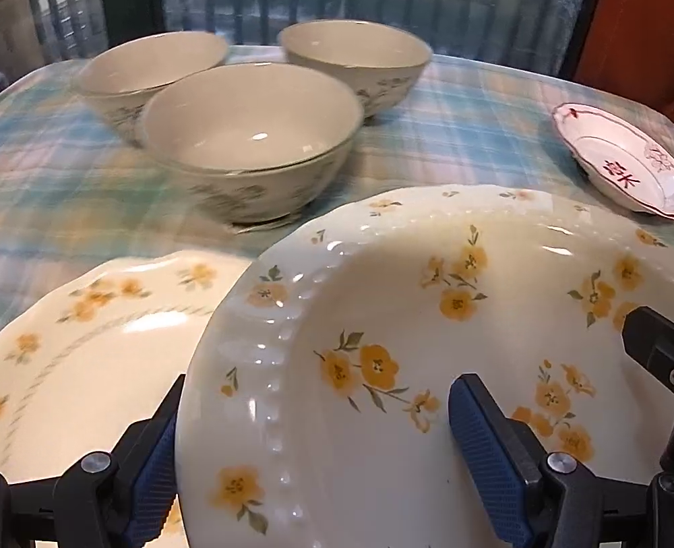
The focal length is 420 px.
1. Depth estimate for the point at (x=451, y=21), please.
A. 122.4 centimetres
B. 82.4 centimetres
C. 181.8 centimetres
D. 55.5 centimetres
D
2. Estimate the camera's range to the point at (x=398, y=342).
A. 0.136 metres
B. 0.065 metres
A
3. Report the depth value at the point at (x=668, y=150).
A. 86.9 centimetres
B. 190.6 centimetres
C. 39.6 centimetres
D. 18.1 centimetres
C
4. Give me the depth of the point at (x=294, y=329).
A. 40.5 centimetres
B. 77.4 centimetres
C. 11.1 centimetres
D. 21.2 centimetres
C
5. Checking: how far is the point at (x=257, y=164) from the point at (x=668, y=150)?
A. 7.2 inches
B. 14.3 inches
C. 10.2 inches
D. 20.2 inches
D
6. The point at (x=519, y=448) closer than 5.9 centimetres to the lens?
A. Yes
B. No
B
